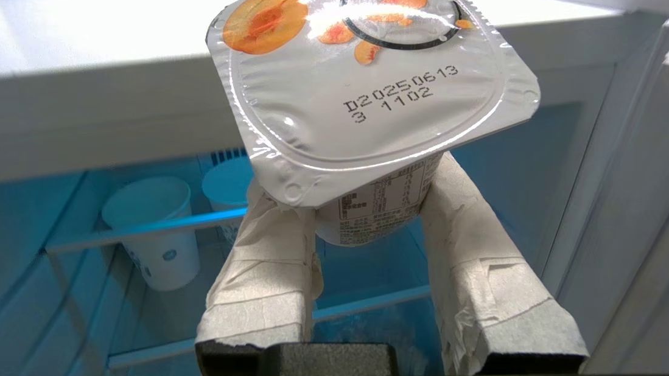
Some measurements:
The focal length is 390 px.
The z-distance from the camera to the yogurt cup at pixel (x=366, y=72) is three inches.
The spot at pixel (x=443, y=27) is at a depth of three inches.
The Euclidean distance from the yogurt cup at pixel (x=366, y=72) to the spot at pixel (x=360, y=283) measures sixteen inches.
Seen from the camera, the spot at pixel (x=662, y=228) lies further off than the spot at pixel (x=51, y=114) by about one inch.
